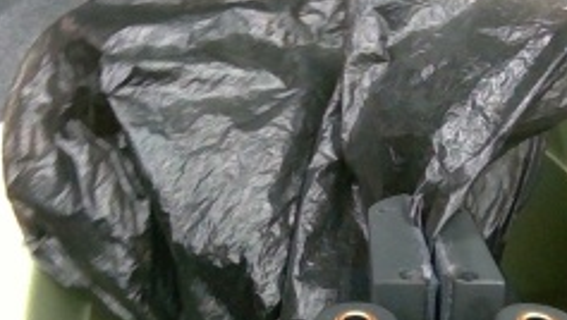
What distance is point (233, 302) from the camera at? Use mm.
127
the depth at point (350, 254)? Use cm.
11.7
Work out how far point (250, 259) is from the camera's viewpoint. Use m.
0.124
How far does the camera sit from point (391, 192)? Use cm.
11.6
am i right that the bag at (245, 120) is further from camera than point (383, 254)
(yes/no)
yes
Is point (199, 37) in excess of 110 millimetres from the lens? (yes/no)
yes
